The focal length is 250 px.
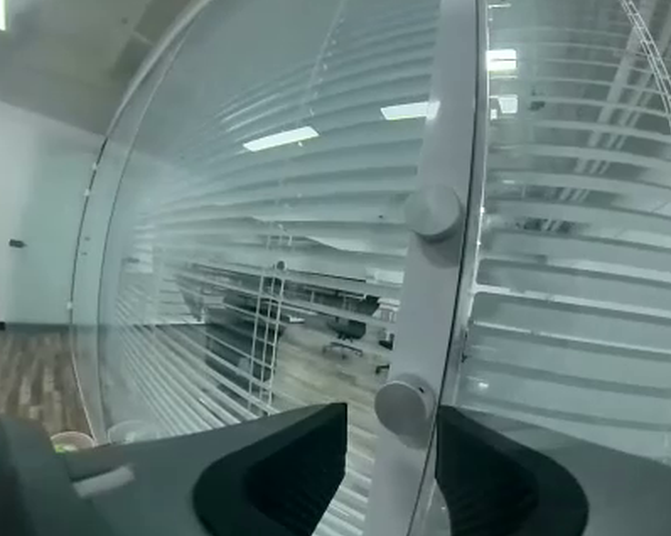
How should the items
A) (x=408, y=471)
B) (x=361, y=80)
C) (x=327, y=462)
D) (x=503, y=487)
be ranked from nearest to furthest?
1. (x=503, y=487)
2. (x=327, y=462)
3. (x=408, y=471)
4. (x=361, y=80)

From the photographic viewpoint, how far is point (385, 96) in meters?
0.205

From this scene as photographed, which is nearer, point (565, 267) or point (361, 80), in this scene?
point (565, 267)

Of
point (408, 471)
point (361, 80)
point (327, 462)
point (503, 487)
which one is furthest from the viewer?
point (361, 80)

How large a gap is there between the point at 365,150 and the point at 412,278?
0.428 ft

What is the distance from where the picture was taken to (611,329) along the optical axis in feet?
0.302

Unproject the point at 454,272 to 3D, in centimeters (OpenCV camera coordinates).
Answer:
(6.3, 0.2, 12.5)

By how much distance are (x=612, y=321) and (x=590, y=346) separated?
0.021 metres

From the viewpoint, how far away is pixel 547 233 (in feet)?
0.404

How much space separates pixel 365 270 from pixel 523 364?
0.130m

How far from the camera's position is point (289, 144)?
270 millimetres

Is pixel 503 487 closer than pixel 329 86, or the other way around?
pixel 503 487

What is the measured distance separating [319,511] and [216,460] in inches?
1.85

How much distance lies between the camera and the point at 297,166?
255 mm

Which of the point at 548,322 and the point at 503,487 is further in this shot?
the point at 548,322

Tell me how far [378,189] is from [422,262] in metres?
0.087

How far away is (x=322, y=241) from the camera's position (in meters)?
0.223

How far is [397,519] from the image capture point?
10.5cm

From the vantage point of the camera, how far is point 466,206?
12.3 centimetres

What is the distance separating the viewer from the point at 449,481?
7.0 cm

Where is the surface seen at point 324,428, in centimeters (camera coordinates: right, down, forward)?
(-0.6, 5.4, 7.8)

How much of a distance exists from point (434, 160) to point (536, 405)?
163mm

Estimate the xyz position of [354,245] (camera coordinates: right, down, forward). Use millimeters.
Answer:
(15, -18, 203)
